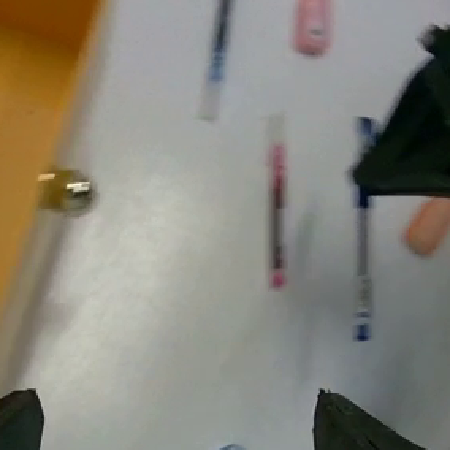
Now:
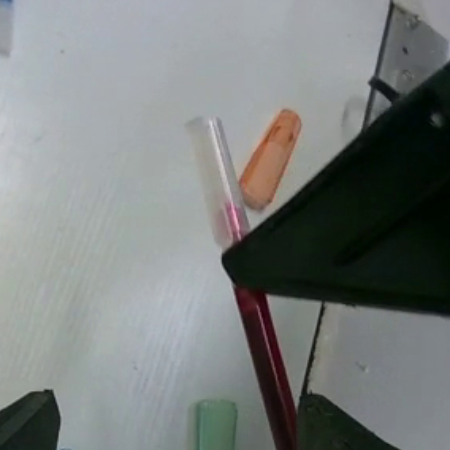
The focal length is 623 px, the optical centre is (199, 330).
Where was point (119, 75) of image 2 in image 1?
[305, 136]
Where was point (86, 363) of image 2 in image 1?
[258, 374]
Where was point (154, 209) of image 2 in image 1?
[327, 248]
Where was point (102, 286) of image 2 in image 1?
[277, 309]
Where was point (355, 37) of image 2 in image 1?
out of view
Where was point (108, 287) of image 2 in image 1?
[282, 311]
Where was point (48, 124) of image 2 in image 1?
[242, 175]
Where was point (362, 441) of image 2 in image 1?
on the gripper
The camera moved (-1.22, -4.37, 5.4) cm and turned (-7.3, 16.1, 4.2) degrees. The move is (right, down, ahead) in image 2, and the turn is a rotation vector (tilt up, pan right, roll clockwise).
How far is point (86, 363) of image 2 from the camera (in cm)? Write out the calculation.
In image 1: (258, 374)
Lens distortion: small
Without the rotation = (258, 374) rotated by (7.3, -16.1, -4.2) degrees = (81, 296)
Disparity in y = 296 - 363 = -67 px
Pixels from centre = 296 - 330 = -34 px
Depth = (focal length · move down - pixels from centre · move ahead) / disparity = (623 · (-4.37) - (-34) · 5.4) / (-67) = (-2722.51 - (-183.6)) / (-67) = -2538.91 / (-67) = 37.9 cm
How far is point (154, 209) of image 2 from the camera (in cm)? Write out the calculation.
In image 1: (327, 248)
Lens distortion: small
Without the rotation = (327, 248) rotated by (7.3, -16.1, -4.2) degrees = (142, 164)
Disparity in y = 164 - 209 = -45 px
Pixels from centre = 164 - 330 = -166 px
Depth = (focal length · move down - pixels from centre · move ahead) / disparity = (623 · (-4.37) - (-166) · 5.4) / (-45) = (-2722.51 - (-896.4)) / (-45) = -1826.11 / (-45) = 40.6 cm
